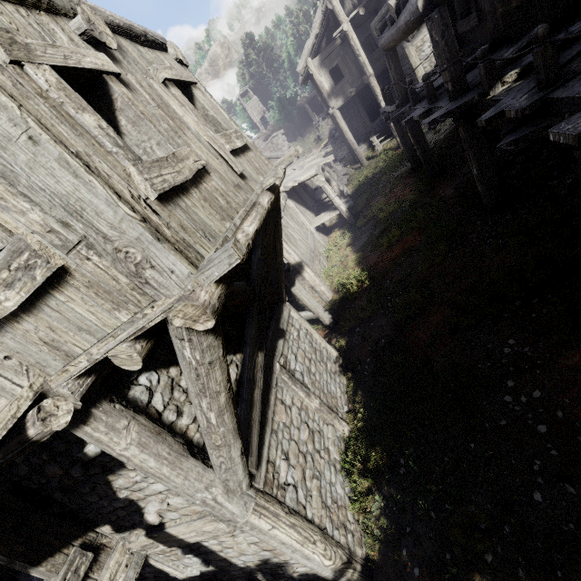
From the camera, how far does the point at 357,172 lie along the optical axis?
882 inches

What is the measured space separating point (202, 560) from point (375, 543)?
3.08 meters

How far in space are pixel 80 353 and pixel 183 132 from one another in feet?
9.37

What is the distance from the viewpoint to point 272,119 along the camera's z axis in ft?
156

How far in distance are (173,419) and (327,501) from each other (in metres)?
3.45

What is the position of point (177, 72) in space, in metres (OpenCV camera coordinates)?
(-1.74, -3.37, 4.48)

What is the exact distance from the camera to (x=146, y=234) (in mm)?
2121

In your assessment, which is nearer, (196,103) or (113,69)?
(113,69)

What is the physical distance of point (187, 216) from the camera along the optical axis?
278cm

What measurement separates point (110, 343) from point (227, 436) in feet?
5.28

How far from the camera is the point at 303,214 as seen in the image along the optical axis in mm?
17234

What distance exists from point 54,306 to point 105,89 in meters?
2.24

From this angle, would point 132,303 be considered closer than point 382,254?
Yes

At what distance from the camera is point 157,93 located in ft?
12.4

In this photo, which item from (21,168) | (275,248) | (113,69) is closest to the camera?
(21,168)

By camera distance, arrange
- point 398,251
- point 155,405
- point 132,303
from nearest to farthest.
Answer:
point 132,303 → point 155,405 → point 398,251

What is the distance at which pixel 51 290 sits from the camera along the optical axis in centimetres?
243

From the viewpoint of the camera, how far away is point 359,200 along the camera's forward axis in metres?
17.5

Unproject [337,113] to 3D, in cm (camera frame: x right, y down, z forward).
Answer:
(326, -1232, 2027)

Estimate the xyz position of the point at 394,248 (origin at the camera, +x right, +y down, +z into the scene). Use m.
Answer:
(4.03, -1.64, 11.27)

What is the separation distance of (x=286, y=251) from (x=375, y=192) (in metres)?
8.03

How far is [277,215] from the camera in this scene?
6582 mm

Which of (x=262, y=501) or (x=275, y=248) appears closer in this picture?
(x=262, y=501)
